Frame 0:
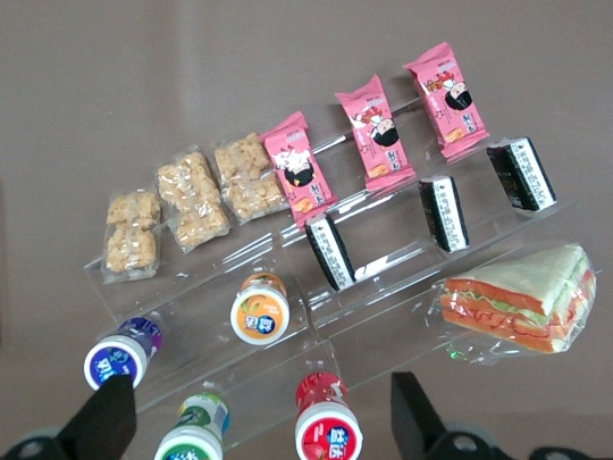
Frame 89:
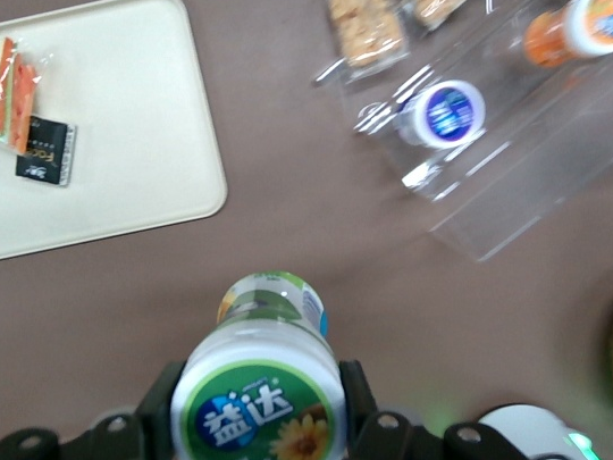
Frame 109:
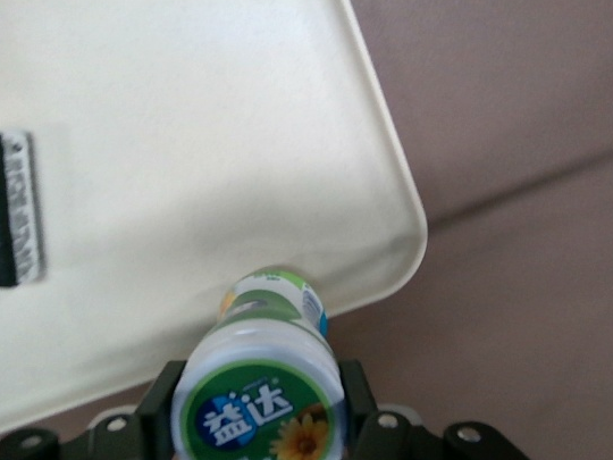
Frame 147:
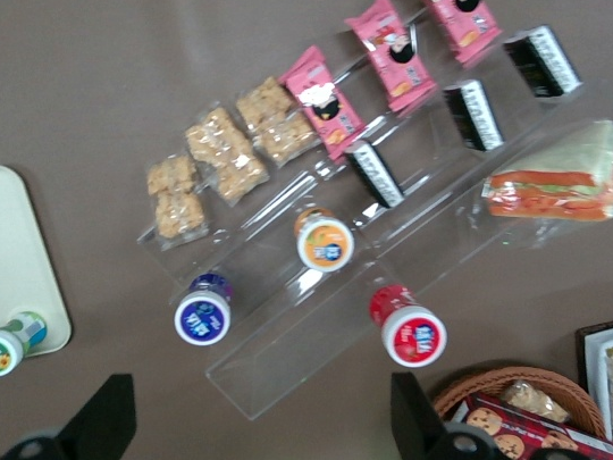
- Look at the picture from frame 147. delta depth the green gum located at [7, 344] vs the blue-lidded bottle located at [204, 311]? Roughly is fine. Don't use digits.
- eight centimetres
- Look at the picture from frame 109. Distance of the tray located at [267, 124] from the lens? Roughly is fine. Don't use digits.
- twenty-one centimetres
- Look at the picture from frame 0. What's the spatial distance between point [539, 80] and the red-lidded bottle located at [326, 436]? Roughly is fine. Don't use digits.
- fifty-one centimetres
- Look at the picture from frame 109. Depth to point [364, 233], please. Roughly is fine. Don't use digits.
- twenty-two centimetres
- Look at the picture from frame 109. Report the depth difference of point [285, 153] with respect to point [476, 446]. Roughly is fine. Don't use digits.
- twelve centimetres
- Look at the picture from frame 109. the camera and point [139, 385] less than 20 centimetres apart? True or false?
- false
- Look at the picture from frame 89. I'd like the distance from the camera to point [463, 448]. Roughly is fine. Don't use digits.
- ten centimetres
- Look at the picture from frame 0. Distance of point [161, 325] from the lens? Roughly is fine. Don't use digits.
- fifty-seven centimetres
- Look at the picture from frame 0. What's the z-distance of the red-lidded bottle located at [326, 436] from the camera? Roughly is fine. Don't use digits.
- thirty-six centimetres
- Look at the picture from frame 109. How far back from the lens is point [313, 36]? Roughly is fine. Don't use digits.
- twenty centimetres
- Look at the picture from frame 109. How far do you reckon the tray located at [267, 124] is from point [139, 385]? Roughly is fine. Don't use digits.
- sixteen centimetres
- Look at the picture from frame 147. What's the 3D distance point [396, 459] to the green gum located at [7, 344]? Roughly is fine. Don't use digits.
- fifty-eight centimetres
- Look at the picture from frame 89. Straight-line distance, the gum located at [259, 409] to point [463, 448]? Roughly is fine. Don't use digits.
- six centimetres
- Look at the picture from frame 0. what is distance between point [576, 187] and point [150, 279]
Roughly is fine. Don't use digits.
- fifty-seven centimetres
